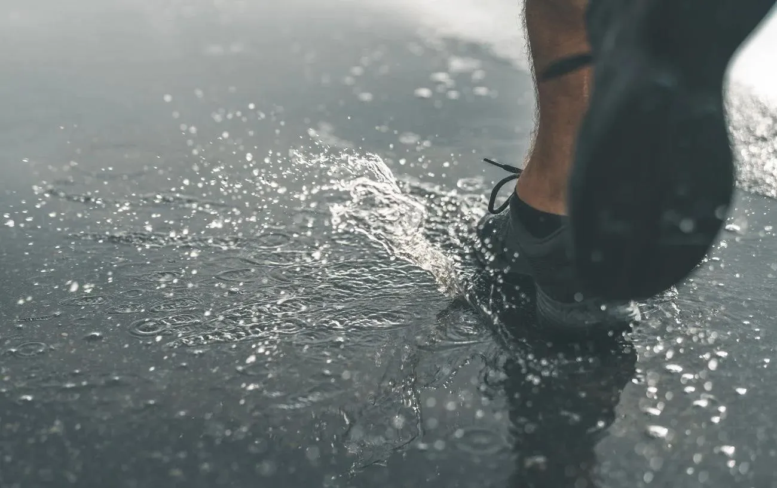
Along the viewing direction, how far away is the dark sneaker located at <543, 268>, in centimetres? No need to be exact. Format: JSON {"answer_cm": 95}
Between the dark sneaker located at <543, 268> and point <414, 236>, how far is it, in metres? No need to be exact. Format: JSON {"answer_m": 0.17}
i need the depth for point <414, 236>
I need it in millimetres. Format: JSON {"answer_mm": 1088}
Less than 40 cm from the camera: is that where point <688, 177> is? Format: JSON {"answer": false}
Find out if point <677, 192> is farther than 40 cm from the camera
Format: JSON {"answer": true}
